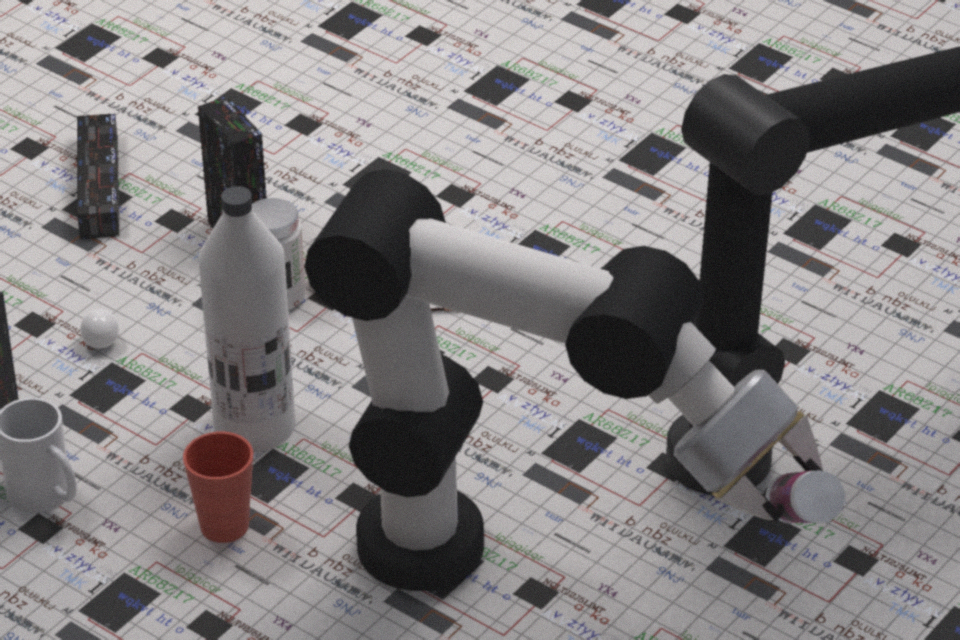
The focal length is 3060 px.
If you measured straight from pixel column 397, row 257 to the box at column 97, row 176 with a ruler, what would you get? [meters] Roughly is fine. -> 0.8 meters
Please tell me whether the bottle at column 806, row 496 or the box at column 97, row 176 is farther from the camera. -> The box
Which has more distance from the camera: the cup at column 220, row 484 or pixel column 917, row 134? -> Pixel column 917, row 134
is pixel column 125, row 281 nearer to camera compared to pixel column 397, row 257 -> No
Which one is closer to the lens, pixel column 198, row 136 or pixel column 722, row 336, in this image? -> Pixel column 722, row 336
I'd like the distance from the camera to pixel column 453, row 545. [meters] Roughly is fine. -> 3.1 meters
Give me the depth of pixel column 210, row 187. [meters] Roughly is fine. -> 3.5 meters
